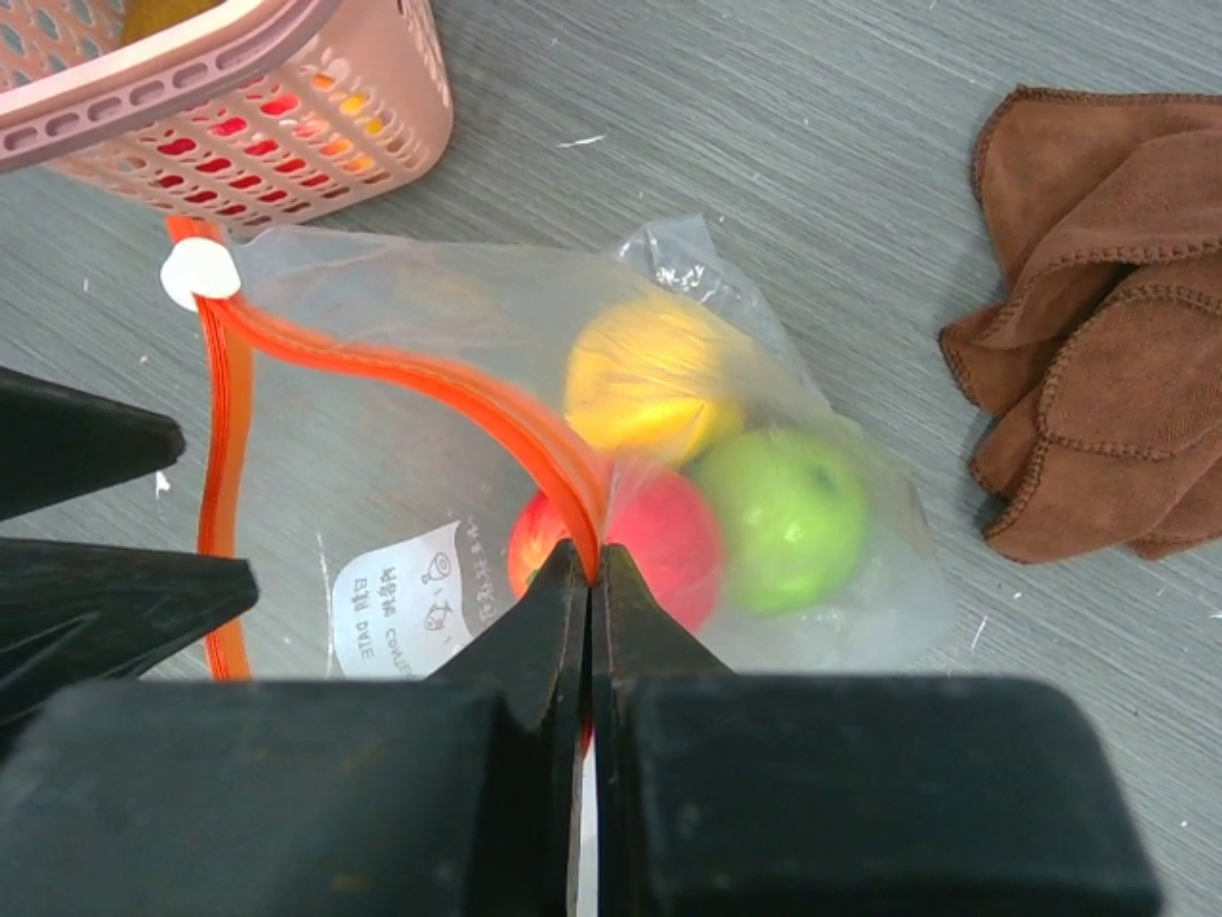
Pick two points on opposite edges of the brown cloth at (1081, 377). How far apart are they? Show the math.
Physical size ~ 21.5 cm
Opposite edges: (1081, 94), (1081, 553)
Apparent size = 553 - 94 = 459 px
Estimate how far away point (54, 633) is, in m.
0.151
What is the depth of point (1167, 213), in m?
0.299
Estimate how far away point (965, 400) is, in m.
0.356
